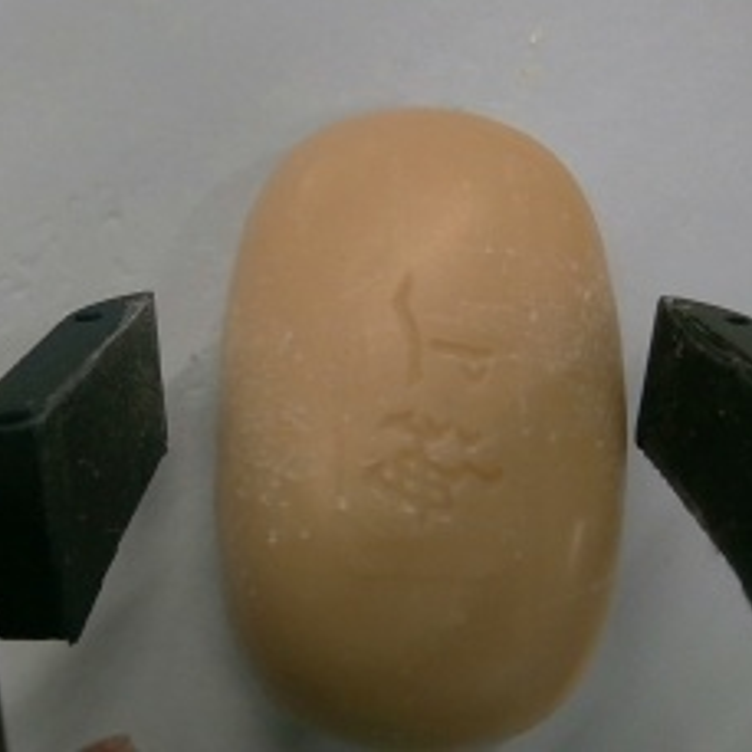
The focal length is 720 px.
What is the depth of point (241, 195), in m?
0.126
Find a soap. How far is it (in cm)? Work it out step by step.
Position in the image: (421, 408)
Edge pixels: (221, 428), (622, 428)
Size in pixels = 622 - 221 = 401 px
Actual size ≈ 5.1 cm
Distance = focal length × actual size / size in pixels = 720 × 5.1 / 401 = 9.2 cm
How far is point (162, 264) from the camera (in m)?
0.123
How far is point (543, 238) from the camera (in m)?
0.092
